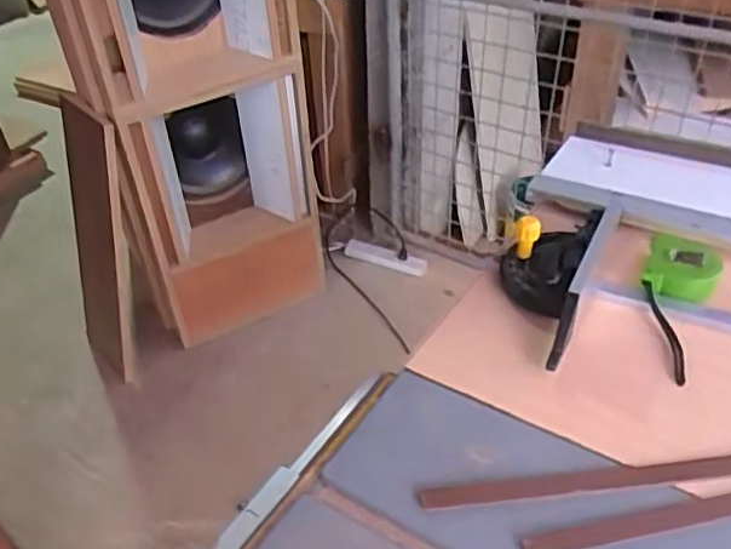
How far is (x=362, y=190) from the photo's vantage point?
200.8 centimetres

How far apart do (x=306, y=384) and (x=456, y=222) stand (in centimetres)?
57.9

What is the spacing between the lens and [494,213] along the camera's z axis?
1.80 m

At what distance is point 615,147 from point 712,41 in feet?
1.52

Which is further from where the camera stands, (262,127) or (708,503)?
(262,127)

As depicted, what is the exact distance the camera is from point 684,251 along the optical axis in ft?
2.56

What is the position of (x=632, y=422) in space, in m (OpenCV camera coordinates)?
(0.241, 0.135, 0.652)

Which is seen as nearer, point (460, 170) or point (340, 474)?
point (340, 474)

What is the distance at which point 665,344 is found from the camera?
72.3 cm

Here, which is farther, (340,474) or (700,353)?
(700,353)

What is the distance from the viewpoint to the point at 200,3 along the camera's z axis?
1477mm

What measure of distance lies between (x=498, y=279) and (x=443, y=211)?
1.14m

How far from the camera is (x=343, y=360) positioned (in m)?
1.78

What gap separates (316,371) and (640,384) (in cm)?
112.5

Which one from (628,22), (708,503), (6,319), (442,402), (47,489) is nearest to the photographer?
(708,503)

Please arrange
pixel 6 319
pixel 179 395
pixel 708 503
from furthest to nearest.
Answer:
pixel 6 319 → pixel 179 395 → pixel 708 503

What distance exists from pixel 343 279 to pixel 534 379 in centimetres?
133.9

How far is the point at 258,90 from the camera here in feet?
4.97

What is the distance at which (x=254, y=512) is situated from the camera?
2.042 feet

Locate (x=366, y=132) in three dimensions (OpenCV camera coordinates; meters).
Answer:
(-0.003, -0.378, 1.921)

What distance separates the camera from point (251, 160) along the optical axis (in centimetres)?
170.3

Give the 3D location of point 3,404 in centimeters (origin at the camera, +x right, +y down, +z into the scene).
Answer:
(-92.5, 32.9, 171.5)

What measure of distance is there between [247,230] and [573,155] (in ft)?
3.33
